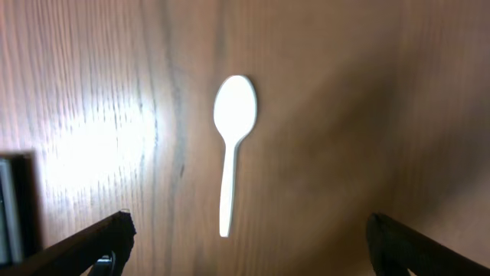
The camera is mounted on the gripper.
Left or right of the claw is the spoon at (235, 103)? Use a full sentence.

Relative to my fingers, the spoon at (235, 103) is on my left.

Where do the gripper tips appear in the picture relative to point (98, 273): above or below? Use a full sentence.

The gripper tips appear above point (98, 273) in the picture.

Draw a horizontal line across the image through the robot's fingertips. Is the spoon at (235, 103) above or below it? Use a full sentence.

In the image, the spoon at (235, 103) is above the robot's fingertips.

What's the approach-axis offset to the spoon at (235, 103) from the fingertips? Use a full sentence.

Ignoring sideways offset, the spoon at (235, 103) is ahead of the fingertips along the gripper's pointing direction by 16.6 cm.

